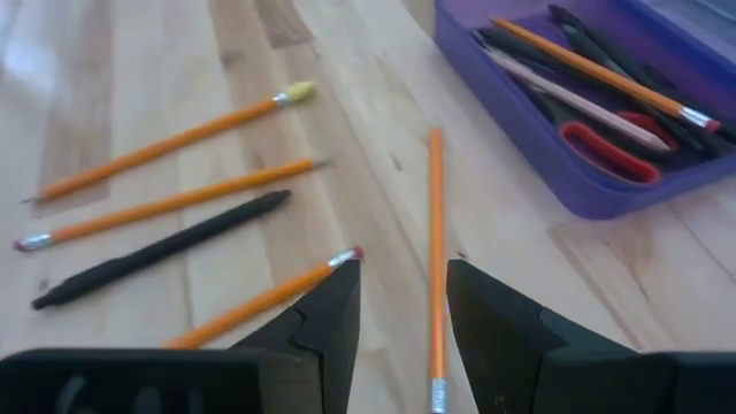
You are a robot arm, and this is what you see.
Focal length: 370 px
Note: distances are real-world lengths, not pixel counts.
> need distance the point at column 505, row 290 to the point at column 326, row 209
~15.6 cm
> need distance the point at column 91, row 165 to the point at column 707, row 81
~41.5 cm
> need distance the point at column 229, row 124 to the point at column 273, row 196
~8.0 cm
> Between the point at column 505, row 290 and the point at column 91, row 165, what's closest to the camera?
the point at column 505, row 290
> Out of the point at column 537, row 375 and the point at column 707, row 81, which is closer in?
the point at column 537, row 375
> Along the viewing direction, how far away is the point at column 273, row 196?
~22.6 cm
